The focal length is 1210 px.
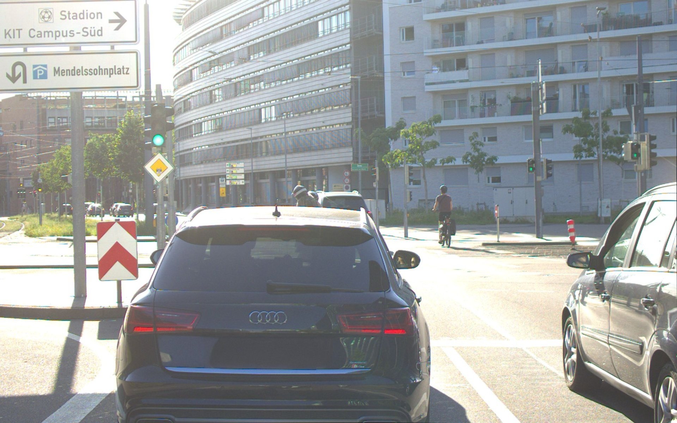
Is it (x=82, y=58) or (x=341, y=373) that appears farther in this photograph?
(x=82, y=58)

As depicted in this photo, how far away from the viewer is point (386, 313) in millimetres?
6407

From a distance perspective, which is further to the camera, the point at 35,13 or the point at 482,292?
the point at 482,292

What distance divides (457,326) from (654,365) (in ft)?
22.7

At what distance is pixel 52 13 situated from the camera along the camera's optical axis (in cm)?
1648

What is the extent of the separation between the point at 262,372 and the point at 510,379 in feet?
13.4

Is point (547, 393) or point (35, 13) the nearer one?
point (547, 393)

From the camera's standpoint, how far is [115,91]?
16.5 meters

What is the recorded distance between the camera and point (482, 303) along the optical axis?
16.5 metres

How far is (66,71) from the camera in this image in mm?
16498

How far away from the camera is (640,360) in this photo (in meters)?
7.33

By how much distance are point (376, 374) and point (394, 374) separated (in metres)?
0.09

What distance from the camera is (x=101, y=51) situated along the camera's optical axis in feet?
54.5

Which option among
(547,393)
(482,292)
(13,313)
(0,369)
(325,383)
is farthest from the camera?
(482,292)

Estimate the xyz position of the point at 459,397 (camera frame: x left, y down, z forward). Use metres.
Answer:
(-0.94, 1.44, 9.23)

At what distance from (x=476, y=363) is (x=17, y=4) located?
8884 millimetres

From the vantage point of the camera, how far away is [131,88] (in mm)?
16486

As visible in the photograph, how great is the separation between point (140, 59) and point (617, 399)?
9.45 metres

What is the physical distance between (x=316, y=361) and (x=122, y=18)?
11065mm

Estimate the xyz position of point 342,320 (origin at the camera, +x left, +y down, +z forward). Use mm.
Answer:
(-32, 600, 6425)

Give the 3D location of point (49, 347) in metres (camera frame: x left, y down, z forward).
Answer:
(2.89, 1.40, 12.15)

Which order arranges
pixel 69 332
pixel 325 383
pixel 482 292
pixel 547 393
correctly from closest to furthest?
pixel 325 383 → pixel 547 393 → pixel 69 332 → pixel 482 292

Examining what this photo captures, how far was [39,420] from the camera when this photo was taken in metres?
8.26
